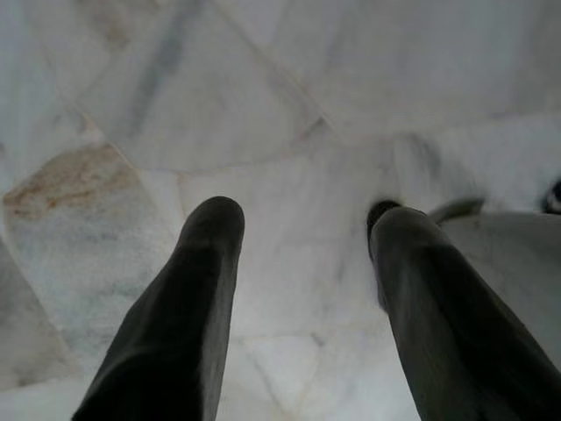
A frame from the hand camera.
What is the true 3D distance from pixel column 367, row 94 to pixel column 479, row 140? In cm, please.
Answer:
about 19.4 centimetres
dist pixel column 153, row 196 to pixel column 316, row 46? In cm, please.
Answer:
about 37.9 centimetres
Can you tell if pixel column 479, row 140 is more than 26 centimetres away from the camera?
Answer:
yes
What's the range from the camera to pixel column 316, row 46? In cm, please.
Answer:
about 58.2 centimetres
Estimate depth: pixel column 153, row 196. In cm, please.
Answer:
about 63.3 centimetres
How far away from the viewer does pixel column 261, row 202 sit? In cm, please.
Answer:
about 61.5 centimetres
